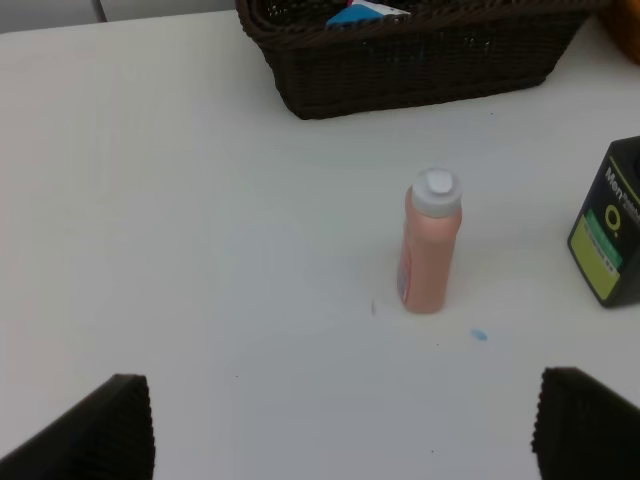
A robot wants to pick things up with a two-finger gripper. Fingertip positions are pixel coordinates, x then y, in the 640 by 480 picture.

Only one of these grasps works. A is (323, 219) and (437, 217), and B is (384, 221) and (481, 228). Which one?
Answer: B

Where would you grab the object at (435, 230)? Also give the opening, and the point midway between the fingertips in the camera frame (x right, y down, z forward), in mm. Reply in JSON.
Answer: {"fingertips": [[385, 211], [478, 228]], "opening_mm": 56, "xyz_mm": [64, -15, 363]}

